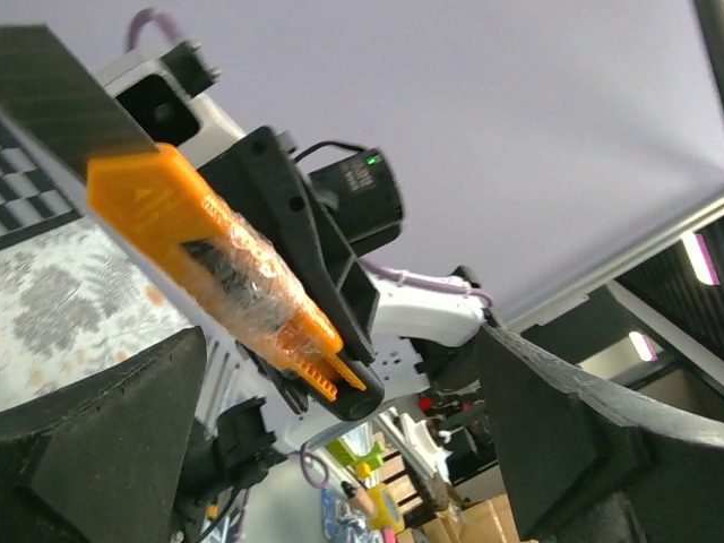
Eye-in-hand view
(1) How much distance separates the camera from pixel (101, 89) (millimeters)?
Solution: 88
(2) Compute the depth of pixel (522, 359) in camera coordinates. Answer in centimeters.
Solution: 11.5
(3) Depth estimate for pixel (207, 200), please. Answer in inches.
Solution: 4.5
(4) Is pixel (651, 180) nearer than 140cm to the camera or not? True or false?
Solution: True
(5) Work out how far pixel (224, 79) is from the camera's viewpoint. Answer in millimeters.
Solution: 729
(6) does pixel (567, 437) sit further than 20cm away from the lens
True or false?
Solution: False
